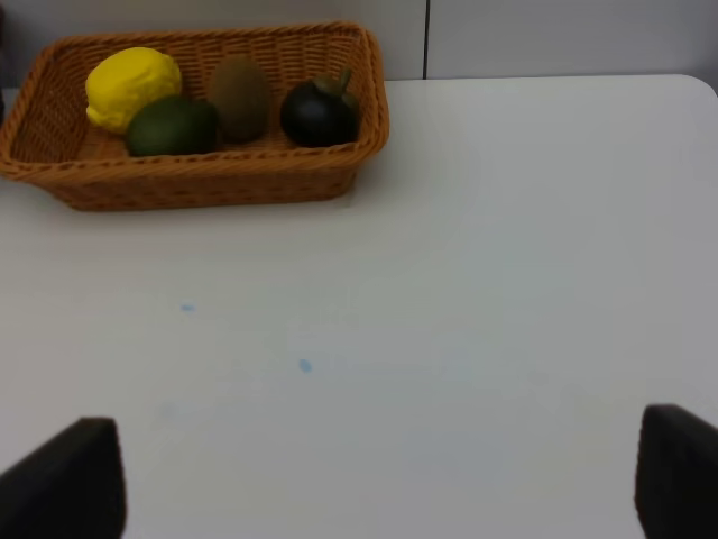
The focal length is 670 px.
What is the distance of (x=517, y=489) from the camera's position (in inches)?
15.58

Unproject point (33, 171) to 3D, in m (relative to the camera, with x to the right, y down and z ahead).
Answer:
(-0.234, -0.075, 0.493)

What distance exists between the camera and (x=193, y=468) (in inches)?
16.12

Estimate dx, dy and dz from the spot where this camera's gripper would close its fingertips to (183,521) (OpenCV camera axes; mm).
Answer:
(-103, 110, 268)

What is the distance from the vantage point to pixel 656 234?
537 mm

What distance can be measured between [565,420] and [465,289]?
0.401 ft

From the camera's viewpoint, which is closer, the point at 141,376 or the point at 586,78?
the point at 141,376

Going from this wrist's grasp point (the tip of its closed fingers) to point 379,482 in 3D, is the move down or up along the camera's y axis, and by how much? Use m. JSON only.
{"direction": "down", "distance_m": 0.092}

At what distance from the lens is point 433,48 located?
26.47 inches

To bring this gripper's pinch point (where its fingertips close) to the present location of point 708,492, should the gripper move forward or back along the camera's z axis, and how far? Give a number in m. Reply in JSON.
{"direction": "back", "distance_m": 0.023}

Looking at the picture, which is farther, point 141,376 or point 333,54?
point 333,54

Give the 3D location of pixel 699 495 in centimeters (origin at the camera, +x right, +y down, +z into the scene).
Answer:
(5.0, 3.2, 9.9)

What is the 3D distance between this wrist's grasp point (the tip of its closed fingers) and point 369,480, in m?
0.30

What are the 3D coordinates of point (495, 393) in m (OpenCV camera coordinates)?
(0.090, 0.077, 0.440)

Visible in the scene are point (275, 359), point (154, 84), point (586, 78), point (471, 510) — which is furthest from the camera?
point (586, 78)

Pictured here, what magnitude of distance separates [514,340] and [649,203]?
191 mm

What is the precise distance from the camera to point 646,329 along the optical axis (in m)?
0.47

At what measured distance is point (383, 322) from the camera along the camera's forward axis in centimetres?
48.3

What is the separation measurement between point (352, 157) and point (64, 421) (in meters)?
0.27

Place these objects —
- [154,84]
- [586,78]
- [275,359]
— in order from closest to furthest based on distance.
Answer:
[275,359]
[154,84]
[586,78]

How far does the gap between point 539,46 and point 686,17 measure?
139 millimetres

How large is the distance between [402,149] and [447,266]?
0.15 meters

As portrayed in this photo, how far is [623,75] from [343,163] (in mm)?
357

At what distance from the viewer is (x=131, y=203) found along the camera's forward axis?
555mm

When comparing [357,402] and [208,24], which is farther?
[208,24]

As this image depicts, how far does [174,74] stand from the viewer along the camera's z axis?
0.59 meters

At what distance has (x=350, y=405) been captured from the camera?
437 mm
